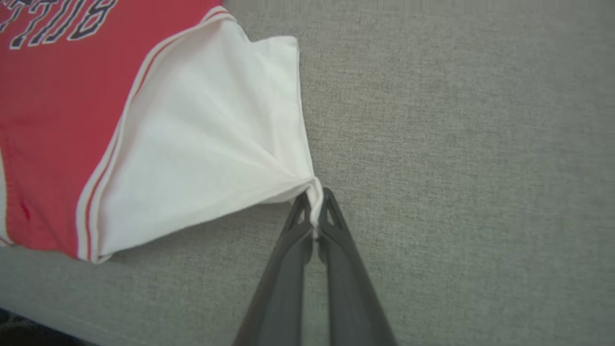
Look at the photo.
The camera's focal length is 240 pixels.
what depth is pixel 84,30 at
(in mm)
It's about 165mm away.
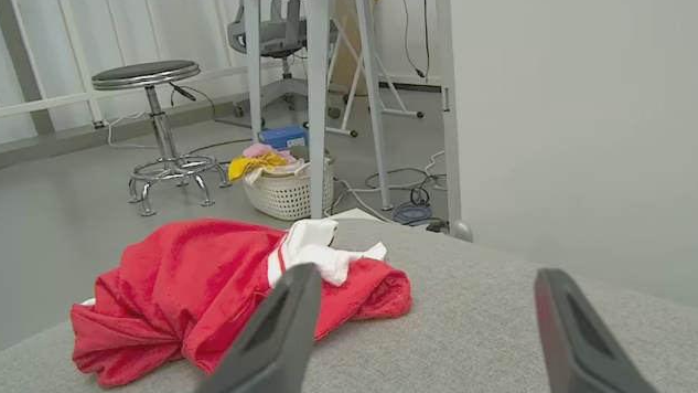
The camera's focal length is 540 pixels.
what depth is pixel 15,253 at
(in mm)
It's about 1735mm away.
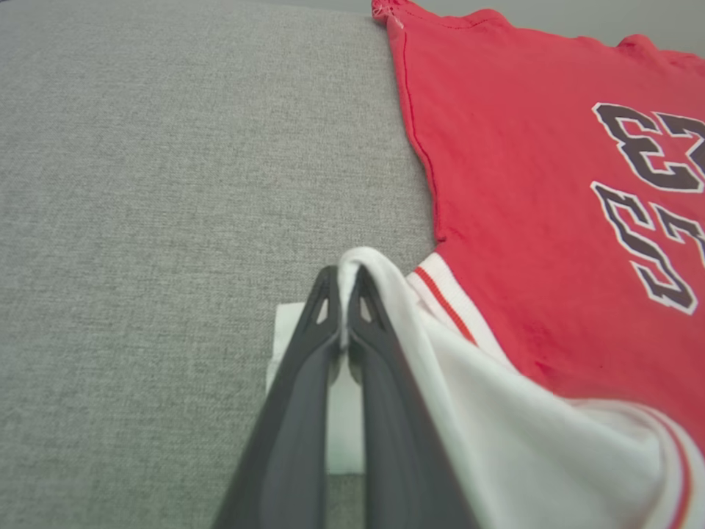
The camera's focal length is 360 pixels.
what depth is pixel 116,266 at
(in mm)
It's about 126mm away.
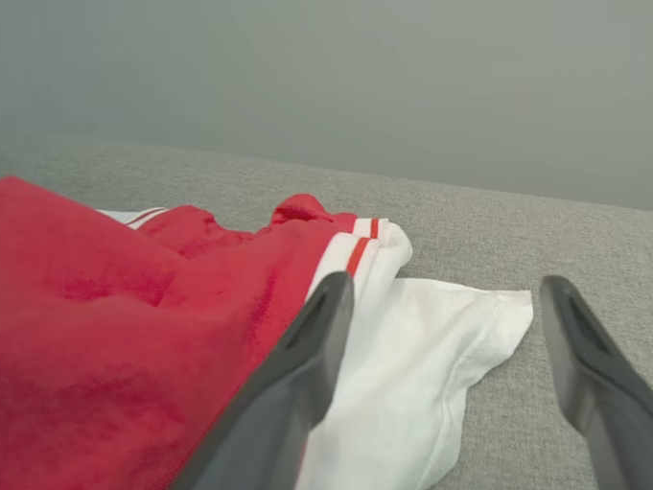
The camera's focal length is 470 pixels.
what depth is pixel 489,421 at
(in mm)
It's about 164mm away.
